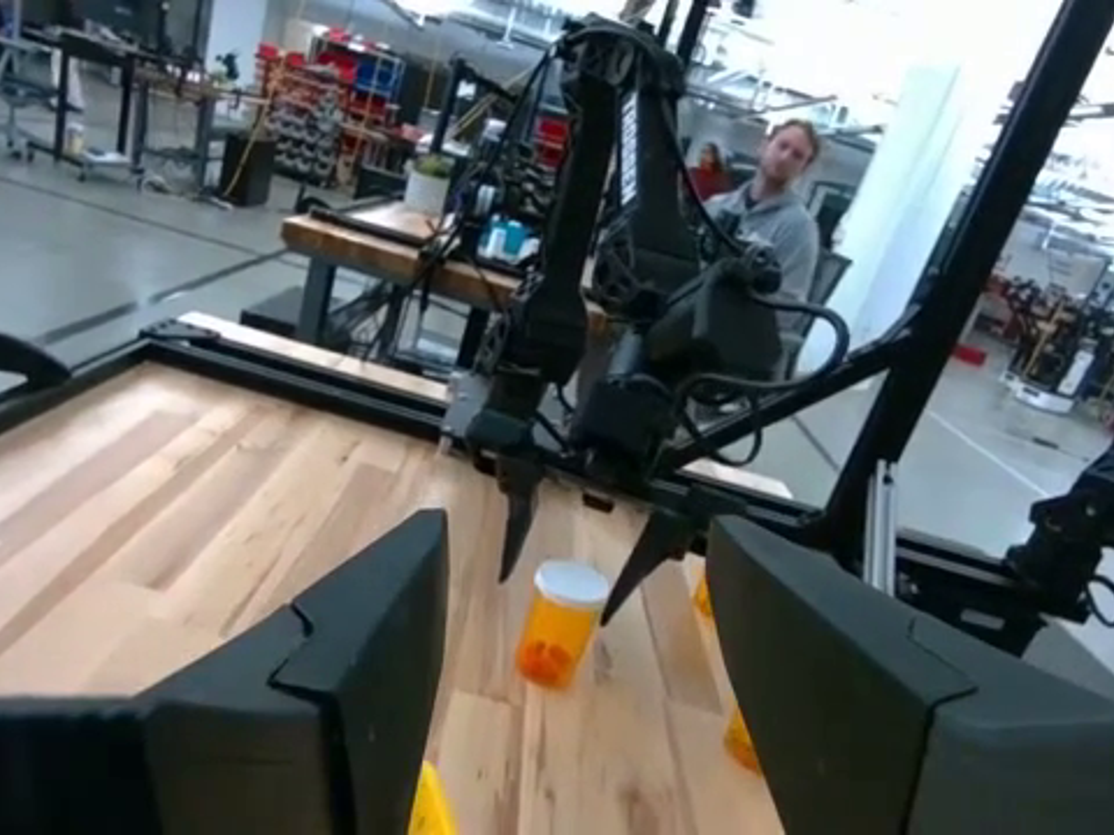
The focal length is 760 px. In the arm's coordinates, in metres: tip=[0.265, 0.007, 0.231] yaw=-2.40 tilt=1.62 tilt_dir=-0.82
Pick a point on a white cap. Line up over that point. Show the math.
White cap: at (569, 581)
Going straight down, the gripper lands: below the image
Error right in the image ≈ 0.066 m
Error up in the image ≈ 0.314 m
Image right, in the arm's axes = (cos(yaw), sin(yaw)) = (cos(-2.40), sin(-2.40)) = (-0.737, -0.675)
Image up, in the arm's axes = (-sin(yaw), cos(yaw)) = (0.675, -0.737)
Move = error right * image right + error up * image up = 0.066 * (-0.737, -0.675) + 0.314 * (0.675, -0.737) = (0.163, -0.276) m
Goal = tip + move = (0.265, 0.007) + (0.163, -0.276) = (0.428, -0.269) m
Length of the move = sqrt(0.163^2 + (-0.276)^2) = 0.321 m
Lined up before the move (within 0.02 m)? 0.321 >= 0.02, so no
